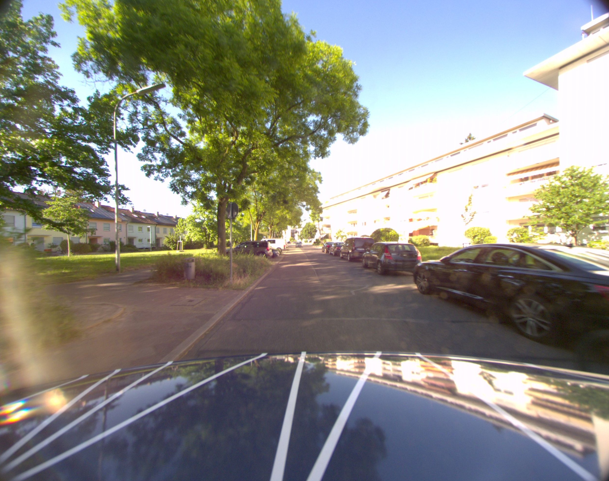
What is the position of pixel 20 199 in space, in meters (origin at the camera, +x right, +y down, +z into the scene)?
(-18.41, -2.64, 14.35)

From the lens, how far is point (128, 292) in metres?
7.14

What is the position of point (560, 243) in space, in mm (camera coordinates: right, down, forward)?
(24380, 262, 21238)

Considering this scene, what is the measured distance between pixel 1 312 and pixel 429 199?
1677 inches

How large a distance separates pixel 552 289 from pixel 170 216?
7559cm

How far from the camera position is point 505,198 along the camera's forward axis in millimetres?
25744

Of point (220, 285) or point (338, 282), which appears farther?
point (338, 282)

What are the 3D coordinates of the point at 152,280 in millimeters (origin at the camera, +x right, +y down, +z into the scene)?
(-6008, 1567, 8749)

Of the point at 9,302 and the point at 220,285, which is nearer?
the point at 9,302

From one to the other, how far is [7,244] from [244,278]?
6.24m

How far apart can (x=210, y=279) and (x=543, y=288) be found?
8480 millimetres

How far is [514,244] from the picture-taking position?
22825mm

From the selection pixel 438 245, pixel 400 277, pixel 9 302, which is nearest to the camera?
pixel 9 302

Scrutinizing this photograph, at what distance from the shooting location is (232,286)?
803 centimetres

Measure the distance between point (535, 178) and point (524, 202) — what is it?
282 cm

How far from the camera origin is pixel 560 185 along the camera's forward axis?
18968 millimetres

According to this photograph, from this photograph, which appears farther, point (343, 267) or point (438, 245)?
point (438, 245)

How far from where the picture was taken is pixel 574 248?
62.2 ft

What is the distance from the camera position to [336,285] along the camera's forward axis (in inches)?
336

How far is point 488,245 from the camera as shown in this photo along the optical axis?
26435 millimetres

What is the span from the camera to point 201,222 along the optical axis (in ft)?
136

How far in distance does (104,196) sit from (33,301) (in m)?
13.3

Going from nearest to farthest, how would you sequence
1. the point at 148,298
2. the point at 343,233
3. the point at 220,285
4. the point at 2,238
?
the point at 2,238, the point at 148,298, the point at 220,285, the point at 343,233
